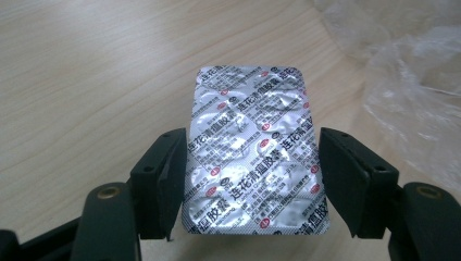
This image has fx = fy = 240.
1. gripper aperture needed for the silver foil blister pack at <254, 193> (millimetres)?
Roughly 54 millimetres
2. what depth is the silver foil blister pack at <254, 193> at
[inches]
Roughly 3.6 inches
